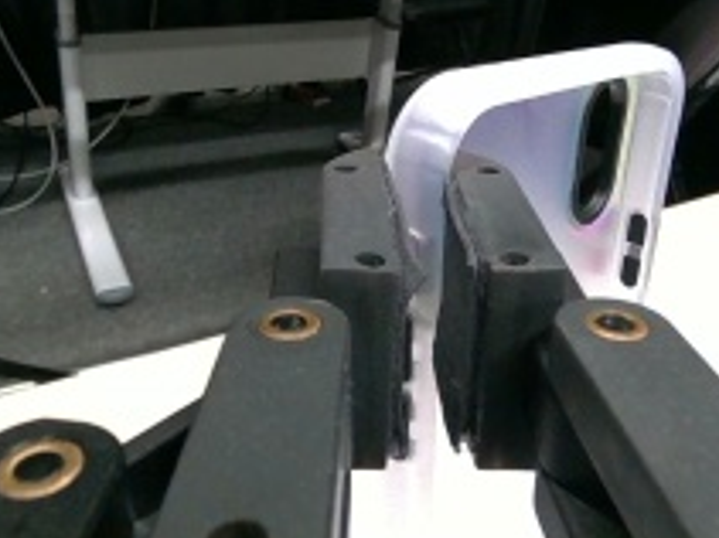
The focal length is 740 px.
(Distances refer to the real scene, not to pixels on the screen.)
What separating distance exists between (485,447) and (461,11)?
203.3cm

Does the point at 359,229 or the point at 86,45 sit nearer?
the point at 359,229

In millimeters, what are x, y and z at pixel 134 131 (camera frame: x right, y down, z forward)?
(-617, -381, 2012)

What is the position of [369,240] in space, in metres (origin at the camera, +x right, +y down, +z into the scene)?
(0.001, -0.004, 0.090)

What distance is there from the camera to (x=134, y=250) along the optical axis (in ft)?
5.199

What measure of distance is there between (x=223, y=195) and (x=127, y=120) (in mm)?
469

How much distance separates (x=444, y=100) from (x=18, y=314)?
143.7 centimetres

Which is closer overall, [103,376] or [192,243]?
[103,376]

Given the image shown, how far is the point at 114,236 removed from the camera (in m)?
1.615

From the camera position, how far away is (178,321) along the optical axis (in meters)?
1.420

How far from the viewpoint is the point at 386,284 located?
84 millimetres

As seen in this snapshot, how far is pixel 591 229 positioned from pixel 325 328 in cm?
12.9

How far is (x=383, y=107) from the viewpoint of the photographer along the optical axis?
1.847m

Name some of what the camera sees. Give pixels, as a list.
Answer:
- case (563, 158)

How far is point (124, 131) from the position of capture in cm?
200.4

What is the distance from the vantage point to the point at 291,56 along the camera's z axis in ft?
5.686

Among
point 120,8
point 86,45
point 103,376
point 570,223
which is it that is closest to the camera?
point 570,223

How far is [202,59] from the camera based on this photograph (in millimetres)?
1635
